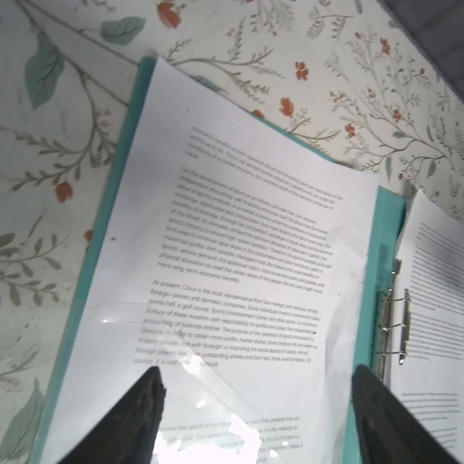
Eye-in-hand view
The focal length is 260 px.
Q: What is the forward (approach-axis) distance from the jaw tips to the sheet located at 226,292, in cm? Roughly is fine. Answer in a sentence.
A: Projected onto the approach axis, the distance from the fingertips to the sheet located at 226,292 comes to 9 centimeters.
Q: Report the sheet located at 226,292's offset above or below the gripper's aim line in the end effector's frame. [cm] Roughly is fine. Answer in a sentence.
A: The TCP, moving up or down in the gripper's own frame to center on the sheet located at 226,292, needs to go 3 centimeters down.
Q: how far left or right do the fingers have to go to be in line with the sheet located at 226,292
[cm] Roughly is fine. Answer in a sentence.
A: The arm's lateral step to align the jaws with the sheet located at 226,292 is 2 centimeters to the left.
